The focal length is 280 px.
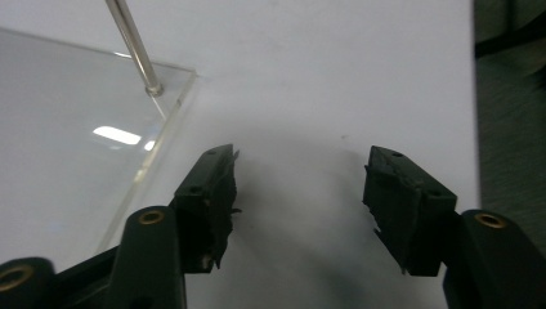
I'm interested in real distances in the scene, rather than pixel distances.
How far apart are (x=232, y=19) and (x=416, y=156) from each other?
0.12 metres

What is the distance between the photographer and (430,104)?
0.469ft

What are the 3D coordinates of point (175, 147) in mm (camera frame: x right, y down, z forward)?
(-41, -3, 119)

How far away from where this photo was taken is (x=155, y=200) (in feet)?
0.35

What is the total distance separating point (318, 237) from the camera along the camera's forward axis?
4.18 inches

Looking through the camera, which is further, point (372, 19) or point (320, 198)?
point (372, 19)

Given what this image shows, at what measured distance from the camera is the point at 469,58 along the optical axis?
0.16m

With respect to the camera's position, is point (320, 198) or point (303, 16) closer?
point (320, 198)

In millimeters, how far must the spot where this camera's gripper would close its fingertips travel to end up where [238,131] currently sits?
32

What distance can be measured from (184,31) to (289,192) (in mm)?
107

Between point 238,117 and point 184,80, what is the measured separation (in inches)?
1.34

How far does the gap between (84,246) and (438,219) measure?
0.11 m

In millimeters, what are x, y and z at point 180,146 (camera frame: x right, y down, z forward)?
(-39, -3, 119)

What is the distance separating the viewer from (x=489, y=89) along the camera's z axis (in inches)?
35.28

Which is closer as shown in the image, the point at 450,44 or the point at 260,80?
the point at 260,80

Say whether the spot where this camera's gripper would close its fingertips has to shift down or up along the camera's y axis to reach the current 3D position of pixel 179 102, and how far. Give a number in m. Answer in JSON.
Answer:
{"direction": "up", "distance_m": 0.031}

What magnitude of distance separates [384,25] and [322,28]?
0.132 feet

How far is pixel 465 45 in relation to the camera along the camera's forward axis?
16.9 cm

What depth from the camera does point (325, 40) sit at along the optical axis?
0.16 meters

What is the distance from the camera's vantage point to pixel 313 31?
6.38 inches

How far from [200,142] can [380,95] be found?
0.09 meters

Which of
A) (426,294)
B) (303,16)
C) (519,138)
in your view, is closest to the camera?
(426,294)

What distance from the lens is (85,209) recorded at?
103 mm

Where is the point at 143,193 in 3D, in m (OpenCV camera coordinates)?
(-0.050, 0.015, 0.108)

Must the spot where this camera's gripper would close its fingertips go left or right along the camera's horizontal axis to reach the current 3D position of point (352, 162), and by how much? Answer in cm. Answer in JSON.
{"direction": "right", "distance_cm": 2.6}

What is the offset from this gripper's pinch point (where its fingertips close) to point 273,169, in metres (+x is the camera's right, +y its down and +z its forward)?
(-0.008, 0.000, 0.006)

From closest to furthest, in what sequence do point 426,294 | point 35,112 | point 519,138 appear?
point 426,294 < point 35,112 < point 519,138
